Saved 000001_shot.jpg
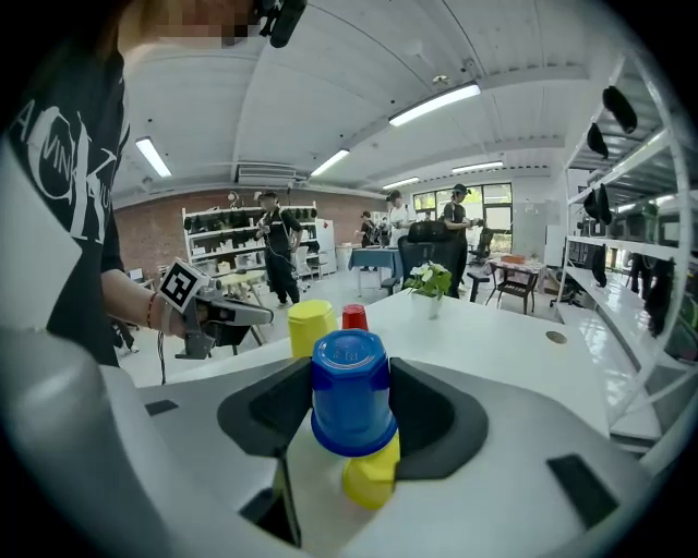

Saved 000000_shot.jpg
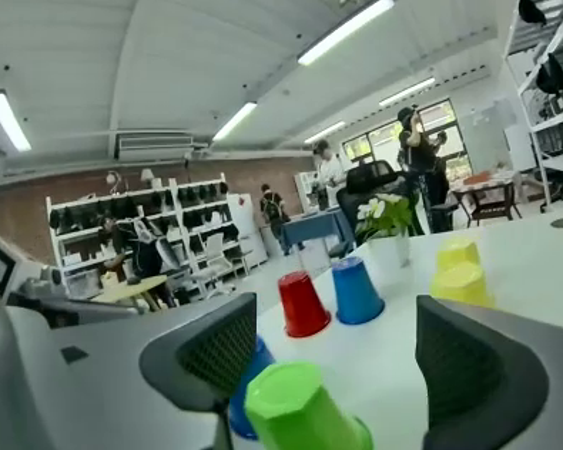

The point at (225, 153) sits 15.2 feet from the camera.
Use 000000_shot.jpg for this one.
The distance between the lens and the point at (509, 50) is 2.8 feet.
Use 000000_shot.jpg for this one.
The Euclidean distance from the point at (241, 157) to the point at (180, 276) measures 9.3 feet.
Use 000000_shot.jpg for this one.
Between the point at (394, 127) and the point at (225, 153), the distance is 12.2 feet.
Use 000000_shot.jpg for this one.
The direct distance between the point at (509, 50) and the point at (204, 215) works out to 15.8 feet.
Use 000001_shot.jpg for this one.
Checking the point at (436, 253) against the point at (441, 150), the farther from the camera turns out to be the point at (441, 150).
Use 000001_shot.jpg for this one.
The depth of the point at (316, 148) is 9.1 feet.
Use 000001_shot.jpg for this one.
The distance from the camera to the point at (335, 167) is 12.1 feet.
